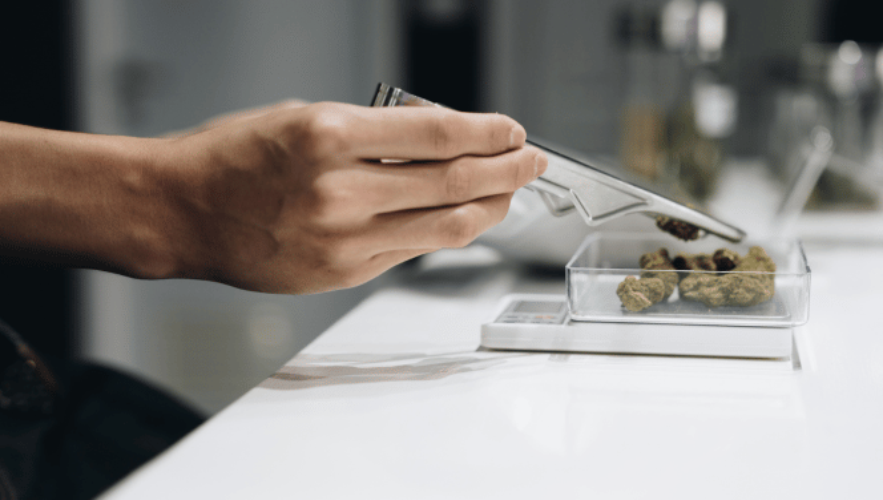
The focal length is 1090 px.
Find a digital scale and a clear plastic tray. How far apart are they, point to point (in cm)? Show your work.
Digital scale: at (623, 338), depth ≈ 45.9 cm
Clear plastic tray: at (676, 310), depth ≈ 46.3 cm
Offset across the image ≈ 2.6 cm
Depth offset = 46.3 − 45.9 = 0.4 cm
Straight-line distance = √(offset across the image² + depth offset²) = √(2.6² + 0.4²) = 2.6 cm
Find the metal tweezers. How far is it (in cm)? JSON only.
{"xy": [589, 186], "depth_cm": 45.9}
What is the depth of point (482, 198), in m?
0.441
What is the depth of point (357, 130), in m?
0.400
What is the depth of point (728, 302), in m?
0.460
